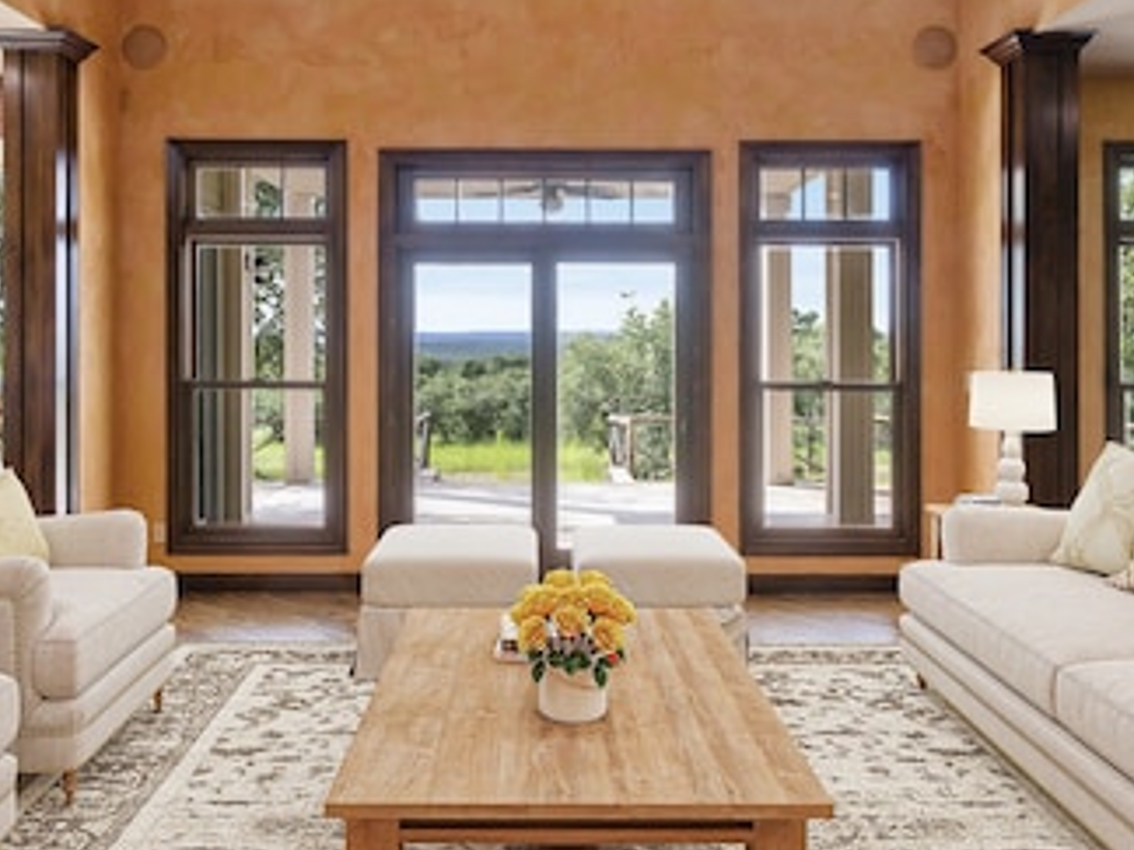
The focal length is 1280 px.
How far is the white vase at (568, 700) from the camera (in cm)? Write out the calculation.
Endpoints: (536, 697), (609, 697)
True size ≈ 17.5 cm
Size in the image = 609 − 536 = 73 px
Depth = focal length × true size / size in the image = 1280 × 17.5 / 73 = 306.8 cm
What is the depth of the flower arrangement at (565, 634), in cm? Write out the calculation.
Endpoints: (509, 620), (636, 620)
True size ≈ 30.4 cm
Size in the image = 636 − 509 = 127 px
Depth = focal length × true size / size in the image = 1280 × 30.4 / 127 = 306.4 cm
